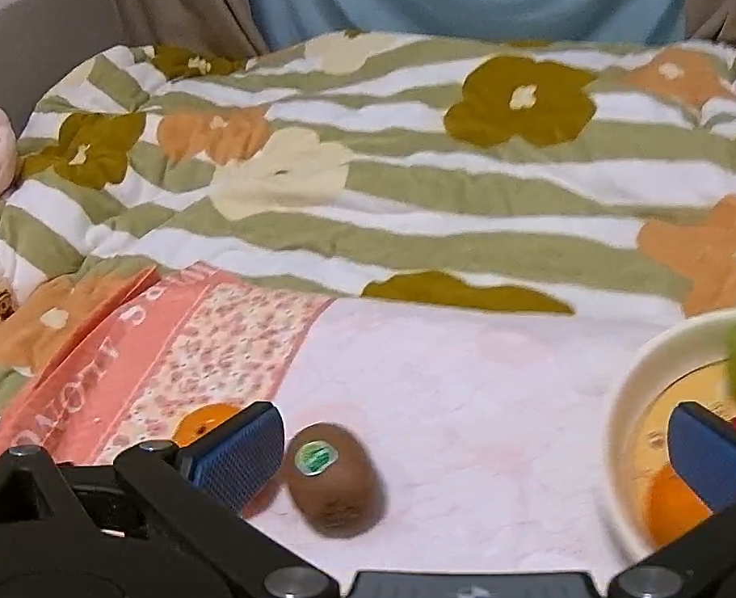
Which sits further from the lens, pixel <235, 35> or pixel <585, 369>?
Pixel <235, 35>.

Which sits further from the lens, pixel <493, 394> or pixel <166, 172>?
Pixel <166, 172>.

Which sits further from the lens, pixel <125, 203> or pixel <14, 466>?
Pixel <125, 203>.

